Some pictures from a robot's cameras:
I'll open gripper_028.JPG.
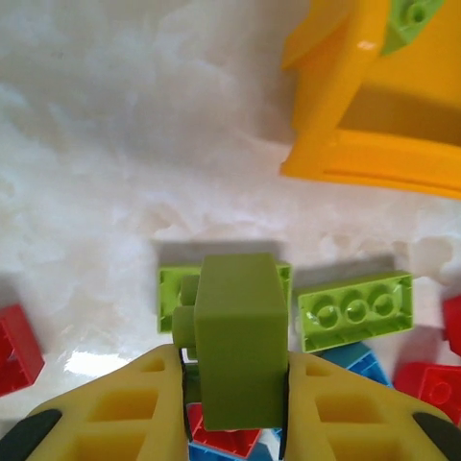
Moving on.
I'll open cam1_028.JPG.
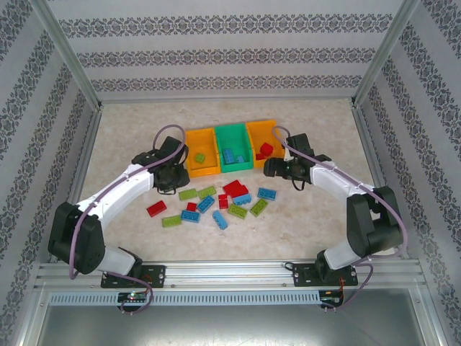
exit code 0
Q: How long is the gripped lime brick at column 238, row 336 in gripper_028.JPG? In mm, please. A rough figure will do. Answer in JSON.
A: {"estimate_mm": 42}
